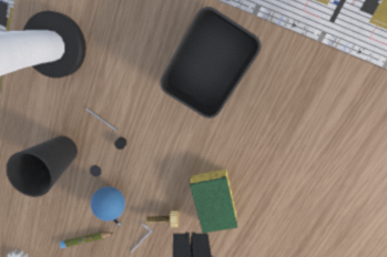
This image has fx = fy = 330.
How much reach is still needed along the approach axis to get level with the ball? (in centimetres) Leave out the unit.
30.6
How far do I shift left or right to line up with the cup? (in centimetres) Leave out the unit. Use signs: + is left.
21.3
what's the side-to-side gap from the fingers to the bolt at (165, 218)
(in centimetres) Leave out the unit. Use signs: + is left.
1.4
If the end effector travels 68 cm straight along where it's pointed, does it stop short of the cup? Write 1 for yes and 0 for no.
0
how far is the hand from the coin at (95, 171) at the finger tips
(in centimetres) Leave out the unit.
42.4
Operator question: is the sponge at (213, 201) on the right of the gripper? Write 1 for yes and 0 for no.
1
